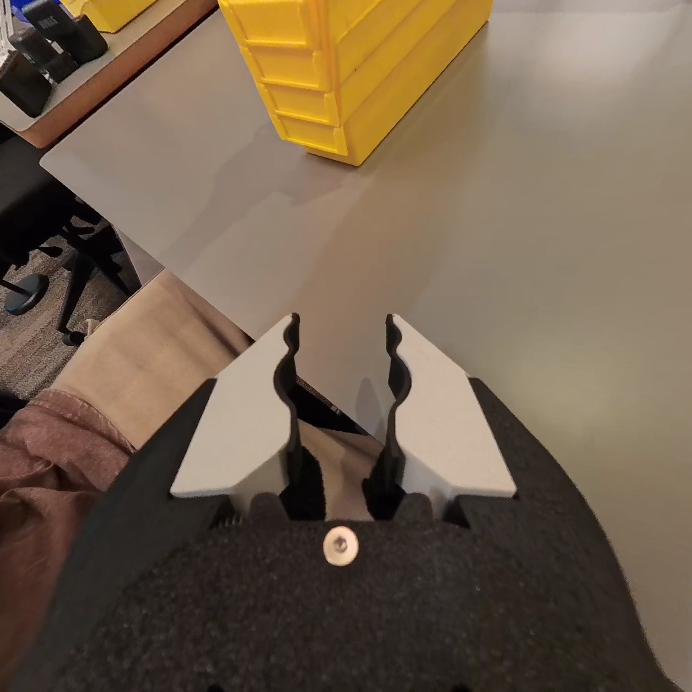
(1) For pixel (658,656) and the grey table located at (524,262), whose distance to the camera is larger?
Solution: The grey table located at (524,262) lies farther out.
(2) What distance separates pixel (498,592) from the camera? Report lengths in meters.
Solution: Somewhere near 0.044m.
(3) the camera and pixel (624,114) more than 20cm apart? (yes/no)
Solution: Yes
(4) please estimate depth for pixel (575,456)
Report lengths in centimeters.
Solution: That's 16.0cm.
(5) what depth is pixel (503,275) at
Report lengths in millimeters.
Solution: It's 214mm away.
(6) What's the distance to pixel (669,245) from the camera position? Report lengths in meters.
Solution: 0.192m.
